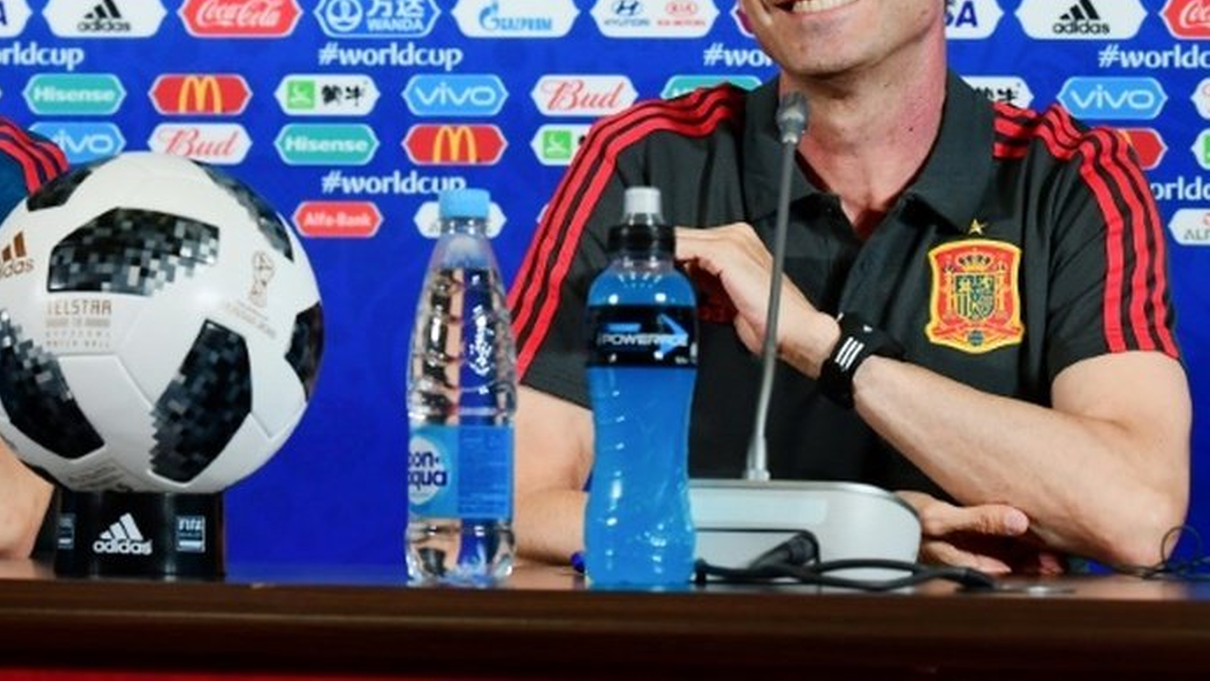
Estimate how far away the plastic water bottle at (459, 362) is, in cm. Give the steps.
Opposite edges: (464, 187), (459, 583)
True size ≈ 25.6 cm
Size in the image = sqrt((464 - 459)^2 + (583 - 187)^2) = 396 px
Focal length ≈ 6260 px
Distance from the camera = focal length * true size / size in the image = 6260 * 25.6 / 396 = 404.7 cm
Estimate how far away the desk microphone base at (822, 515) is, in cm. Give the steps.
Opposite edges: (693, 523), (919, 523)
True size ≈ 14.2 cm
Size in the image = 919 - 693 = 226 px
Distance from the camera = focal length * true size / size in the image = 6260 * 14.2 / 226 = 393.3 cm
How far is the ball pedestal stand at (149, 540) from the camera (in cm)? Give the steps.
Opposite edges: (53, 533), (224, 537)
True size ≈ 10.8 cm
Size in the image = sqrt((224 - 53)^2 + (537 - 533)^2) = 171 px
Distance from the camera = focal length * true size / size in the image = 6260 * 10.8 / 171 = 395.4 cm
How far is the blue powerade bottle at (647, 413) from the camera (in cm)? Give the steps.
Opposite edges: (644, 187), (639, 589)
True size ≈ 25.1 cm
Size in the image = sqrt((644 - 639)^2 + (589 - 187)^2) = 402 px
Distance from the camera = focal length * true size / size in the image = 6260 * 25.1 / 402 = 390.9 cm
